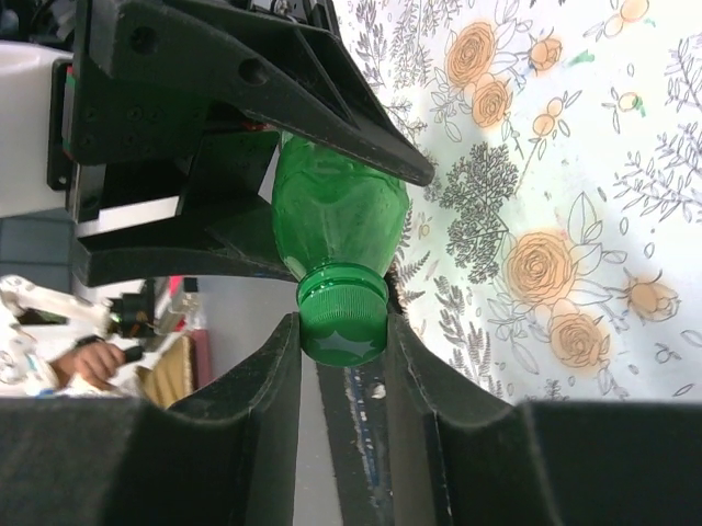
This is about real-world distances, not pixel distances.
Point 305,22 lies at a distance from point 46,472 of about 513 millimetres.
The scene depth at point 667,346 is 179 millimetres.
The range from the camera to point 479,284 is 261 millimetres.
